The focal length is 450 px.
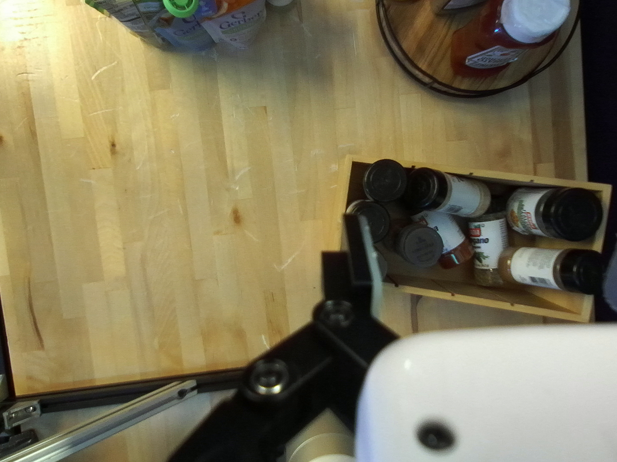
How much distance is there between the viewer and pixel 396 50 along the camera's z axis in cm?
54.5

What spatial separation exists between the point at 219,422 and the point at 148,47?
21.85 inches

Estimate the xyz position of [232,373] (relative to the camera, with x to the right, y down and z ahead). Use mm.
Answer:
(-98, 184, 582)

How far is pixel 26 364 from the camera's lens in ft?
1.893

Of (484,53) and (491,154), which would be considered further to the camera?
(491,154)

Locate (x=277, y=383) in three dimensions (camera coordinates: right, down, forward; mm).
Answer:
(-7, 34, 102)

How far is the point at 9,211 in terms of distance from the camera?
558 millimetres

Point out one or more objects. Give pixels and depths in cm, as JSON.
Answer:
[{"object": "pale wooden table", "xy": [164, 257], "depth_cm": 57.3}]

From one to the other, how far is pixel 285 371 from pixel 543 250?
0.457 metres

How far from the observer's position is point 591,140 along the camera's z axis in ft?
2.586

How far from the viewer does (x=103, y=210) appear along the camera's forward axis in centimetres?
56.4

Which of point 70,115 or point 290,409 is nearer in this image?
point 290,409

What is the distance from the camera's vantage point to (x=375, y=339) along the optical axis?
10.5cm

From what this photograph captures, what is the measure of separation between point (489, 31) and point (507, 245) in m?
0.248

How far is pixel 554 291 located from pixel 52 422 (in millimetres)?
630

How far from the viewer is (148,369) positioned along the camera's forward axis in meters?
0.586

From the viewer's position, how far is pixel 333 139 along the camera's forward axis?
0.570m
